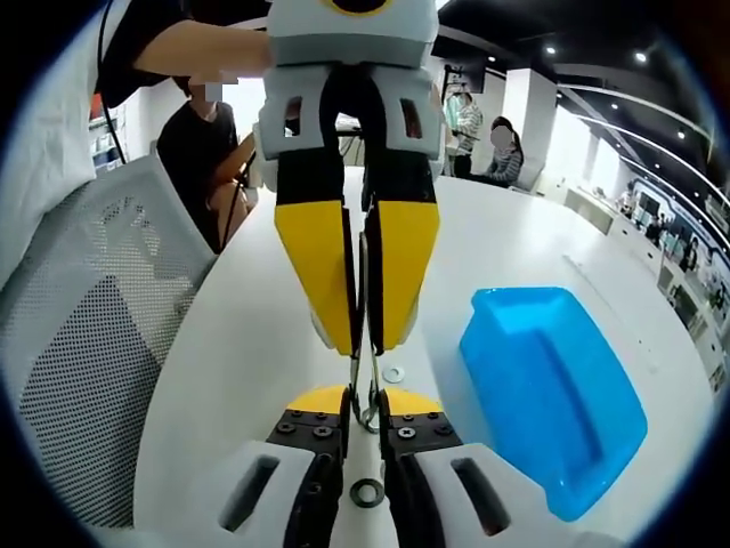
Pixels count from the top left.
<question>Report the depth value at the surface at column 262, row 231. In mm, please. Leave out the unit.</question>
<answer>312</answer>
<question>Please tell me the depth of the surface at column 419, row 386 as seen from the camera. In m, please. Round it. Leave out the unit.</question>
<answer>0.16</answer>
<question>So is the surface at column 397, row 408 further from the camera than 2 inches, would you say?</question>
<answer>Yes.</answer>
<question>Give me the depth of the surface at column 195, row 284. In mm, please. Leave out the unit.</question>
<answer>230</answer>
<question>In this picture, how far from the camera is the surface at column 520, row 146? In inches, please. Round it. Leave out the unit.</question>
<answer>60</answer>
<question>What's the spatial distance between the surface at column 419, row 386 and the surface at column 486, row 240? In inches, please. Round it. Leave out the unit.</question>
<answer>11</answer>
